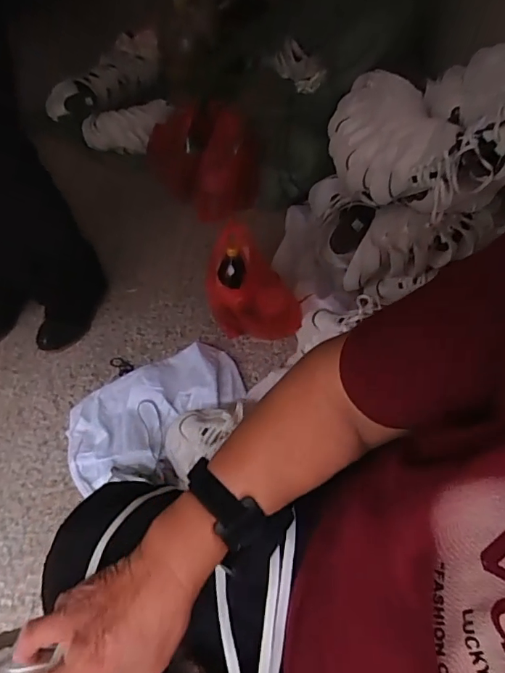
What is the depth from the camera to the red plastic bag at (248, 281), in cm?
100.1
